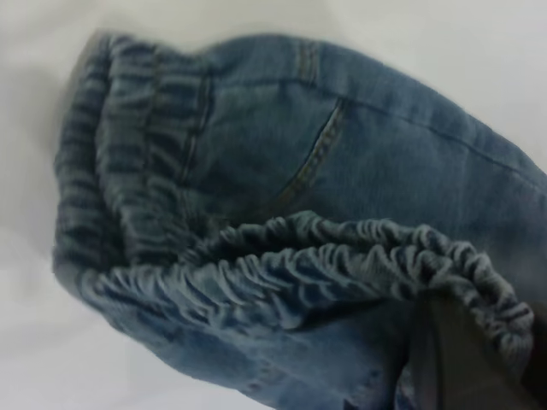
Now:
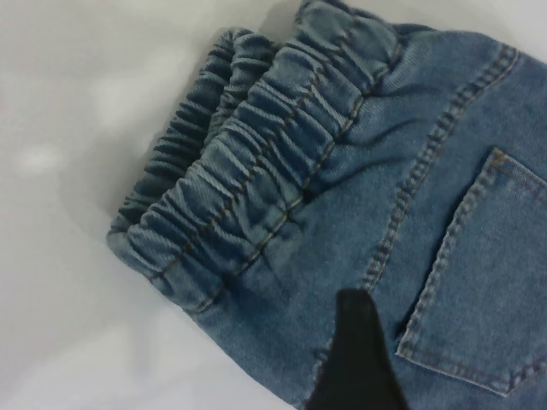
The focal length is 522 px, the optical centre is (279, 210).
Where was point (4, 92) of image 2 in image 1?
out of view
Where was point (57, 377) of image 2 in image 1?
out of view
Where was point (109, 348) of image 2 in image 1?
out of view
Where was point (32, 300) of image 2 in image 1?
out of view
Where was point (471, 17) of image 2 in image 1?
out of view
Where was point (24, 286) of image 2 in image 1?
out of view
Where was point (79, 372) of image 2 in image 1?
out of view
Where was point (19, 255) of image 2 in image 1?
out of view
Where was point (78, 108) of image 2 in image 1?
out of view
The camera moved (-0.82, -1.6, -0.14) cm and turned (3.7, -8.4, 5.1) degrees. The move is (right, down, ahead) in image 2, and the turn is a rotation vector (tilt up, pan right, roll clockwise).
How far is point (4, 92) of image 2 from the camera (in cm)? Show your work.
Same point in image 1: out of view, so can't triangulate
Depth ~ 20.5 cm
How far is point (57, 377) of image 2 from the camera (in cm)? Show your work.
Same point in image 1: out of view, so can't triangulate
Depth ~ 23.4 cm
